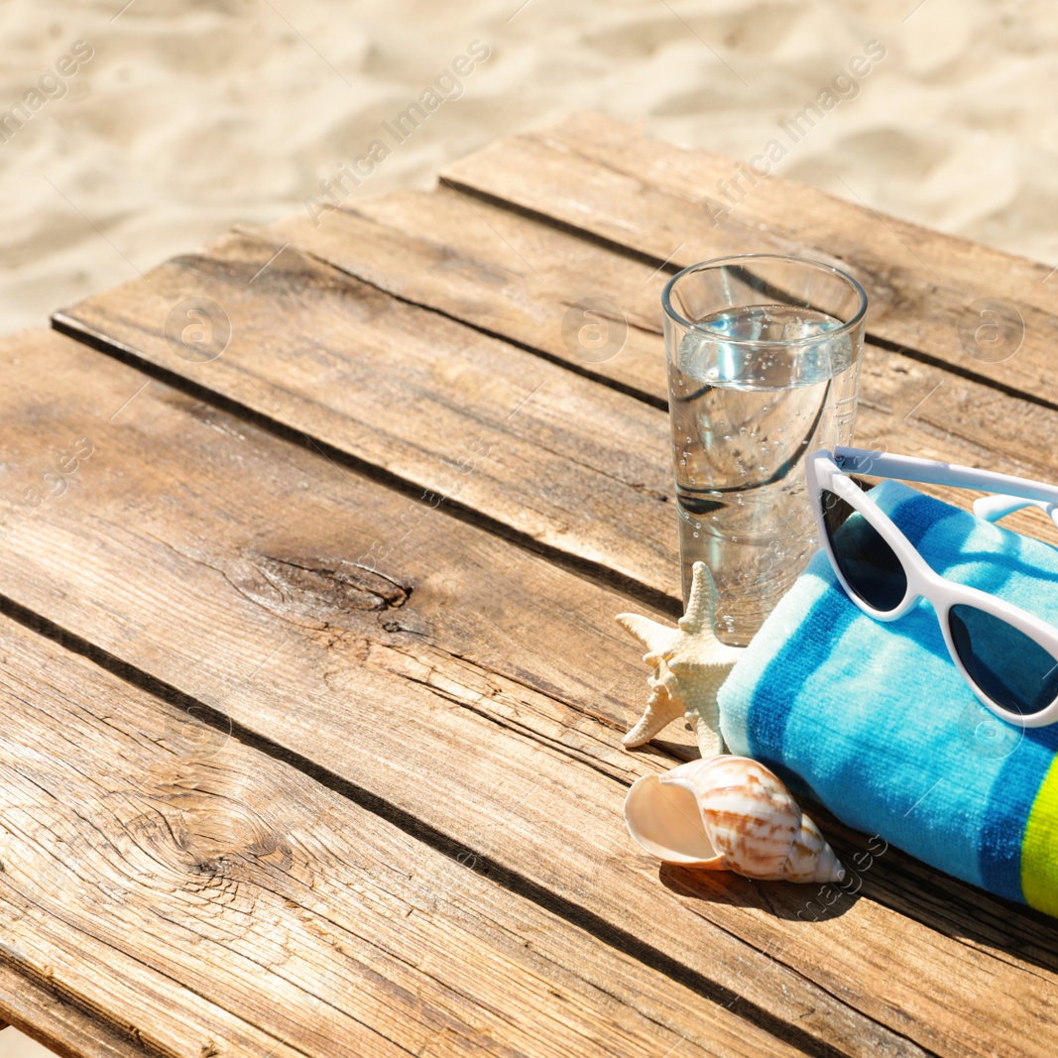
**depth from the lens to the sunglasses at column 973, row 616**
62.8 centimetres

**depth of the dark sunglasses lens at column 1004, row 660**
61.9 centimetres

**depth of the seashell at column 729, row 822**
63.0 centimetres

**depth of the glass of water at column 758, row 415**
67.9 centimetres

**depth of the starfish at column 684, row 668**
67.2 centimetres

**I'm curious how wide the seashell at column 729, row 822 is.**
4.0 centimetres

